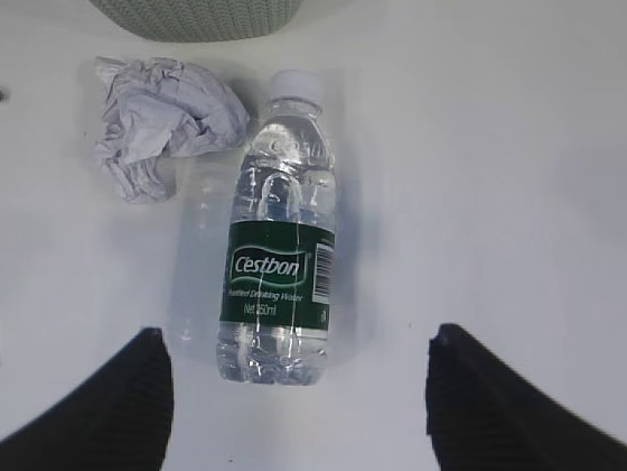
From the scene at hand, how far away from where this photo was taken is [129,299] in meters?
0.34

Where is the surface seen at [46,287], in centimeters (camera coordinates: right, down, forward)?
(-16.7, 3.3, 34.3)

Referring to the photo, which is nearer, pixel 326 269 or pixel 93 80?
pixel 326 269

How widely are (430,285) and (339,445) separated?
108mm

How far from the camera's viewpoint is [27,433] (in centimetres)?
7.8

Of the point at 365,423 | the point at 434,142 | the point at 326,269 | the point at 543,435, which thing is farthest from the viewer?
the point at 434,142

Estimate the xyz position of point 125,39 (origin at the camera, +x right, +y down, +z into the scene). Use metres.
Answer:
(-0.128, -0.133, 0.372)

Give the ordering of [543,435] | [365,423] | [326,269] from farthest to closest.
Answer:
[365,423]
[326,269]
[543,435]

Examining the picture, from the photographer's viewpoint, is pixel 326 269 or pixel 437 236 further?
pixel 437 236

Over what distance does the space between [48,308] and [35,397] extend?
53 millimetres

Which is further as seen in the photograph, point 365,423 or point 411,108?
point 411,108

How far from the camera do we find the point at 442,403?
0.11m

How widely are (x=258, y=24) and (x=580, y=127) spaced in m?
0.21

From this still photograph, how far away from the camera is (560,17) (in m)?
0.36

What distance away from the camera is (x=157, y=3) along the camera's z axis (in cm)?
30.3

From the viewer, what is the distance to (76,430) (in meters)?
0.08

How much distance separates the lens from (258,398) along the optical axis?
0.33 metres

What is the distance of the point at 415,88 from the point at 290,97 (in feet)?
0.30

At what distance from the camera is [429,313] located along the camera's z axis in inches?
13.08

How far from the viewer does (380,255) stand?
1.115 feet

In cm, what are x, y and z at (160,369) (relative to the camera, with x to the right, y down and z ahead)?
(-3.0, 2.7, 10.9)

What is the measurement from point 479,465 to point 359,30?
12.83 inches

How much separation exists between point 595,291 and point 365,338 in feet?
0.45
